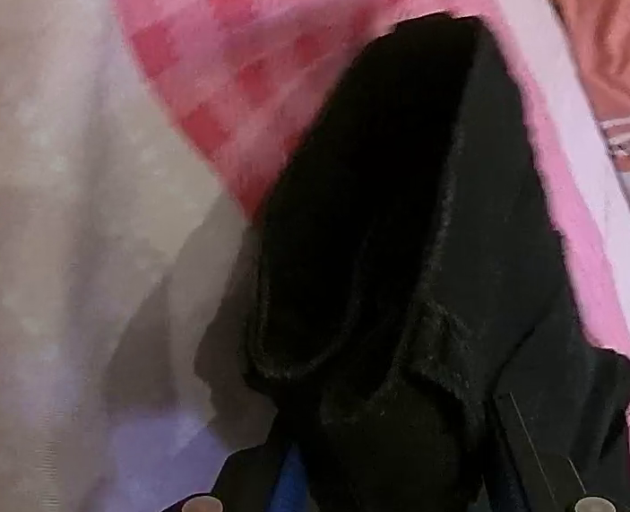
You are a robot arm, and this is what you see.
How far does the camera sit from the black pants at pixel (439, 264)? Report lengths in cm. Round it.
12 cm
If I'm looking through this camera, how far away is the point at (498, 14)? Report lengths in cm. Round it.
34 cm
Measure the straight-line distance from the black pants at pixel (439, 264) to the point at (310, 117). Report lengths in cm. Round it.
7 cm
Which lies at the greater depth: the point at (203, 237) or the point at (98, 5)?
The point at (203, 237)
